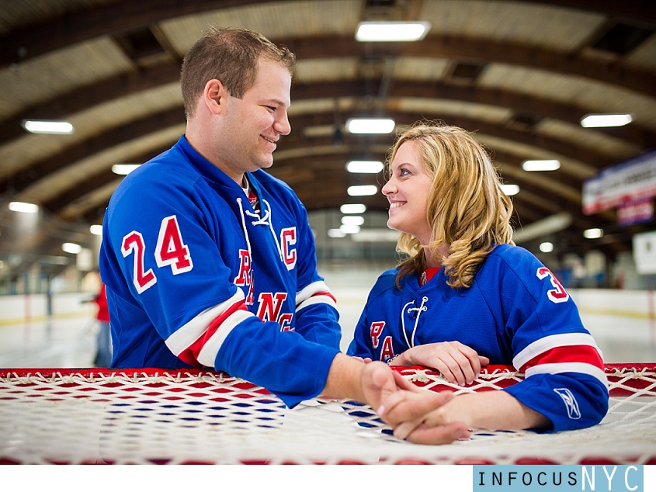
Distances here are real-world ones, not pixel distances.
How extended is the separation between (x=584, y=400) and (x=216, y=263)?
76cm

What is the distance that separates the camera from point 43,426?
110 cm

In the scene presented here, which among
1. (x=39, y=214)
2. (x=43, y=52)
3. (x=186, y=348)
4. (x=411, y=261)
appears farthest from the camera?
(x=39, y=214)

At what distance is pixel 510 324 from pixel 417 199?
0.45 m

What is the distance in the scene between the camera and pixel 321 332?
1.54m

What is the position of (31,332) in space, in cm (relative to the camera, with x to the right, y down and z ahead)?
(-596, 174, 1123)

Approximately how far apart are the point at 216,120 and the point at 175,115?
1159 centimetres

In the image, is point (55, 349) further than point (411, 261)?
Yes

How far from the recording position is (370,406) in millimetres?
977

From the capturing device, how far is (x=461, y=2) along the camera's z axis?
333 inches

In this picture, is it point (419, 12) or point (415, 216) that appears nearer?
point (415, 216)

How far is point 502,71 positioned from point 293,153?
8.18 metres

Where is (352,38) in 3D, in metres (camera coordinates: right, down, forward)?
(0.42, -3.48, 9.39)

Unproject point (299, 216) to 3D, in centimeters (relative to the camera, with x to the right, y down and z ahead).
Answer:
(-8, -9, 165)

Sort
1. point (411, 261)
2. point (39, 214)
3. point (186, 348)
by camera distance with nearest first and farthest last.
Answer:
point (186, 348) < point (411, 261) < point (39, 214)

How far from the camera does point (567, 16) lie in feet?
28.5

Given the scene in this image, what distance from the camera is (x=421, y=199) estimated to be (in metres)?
1.53

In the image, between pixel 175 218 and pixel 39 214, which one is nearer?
pixel 175 218

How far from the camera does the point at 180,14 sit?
7518 millimetres

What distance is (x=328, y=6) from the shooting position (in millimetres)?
8524

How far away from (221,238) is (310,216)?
24.1m

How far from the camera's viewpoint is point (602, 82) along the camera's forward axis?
10032 millimetres

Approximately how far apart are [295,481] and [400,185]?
2.68 feet
